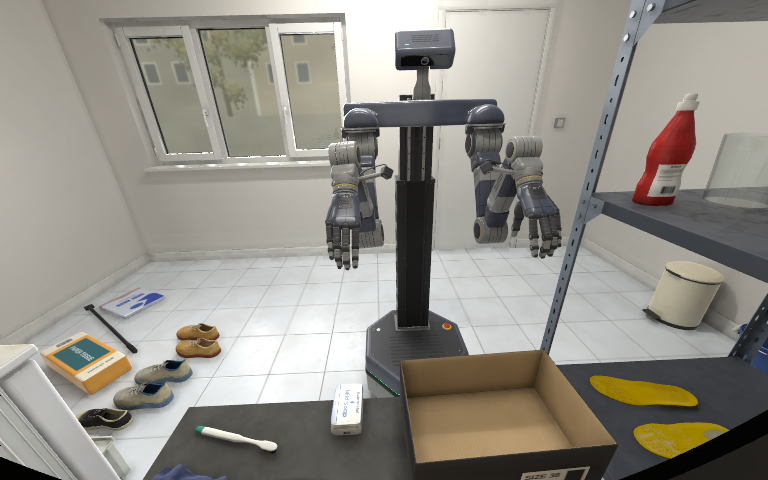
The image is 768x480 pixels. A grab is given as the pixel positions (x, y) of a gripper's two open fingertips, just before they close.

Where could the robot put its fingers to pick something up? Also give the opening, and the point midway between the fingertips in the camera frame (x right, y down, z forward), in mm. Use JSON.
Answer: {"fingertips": [[330, 412], [367, 409]], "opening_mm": 80, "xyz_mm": [-74, 363, 591]}

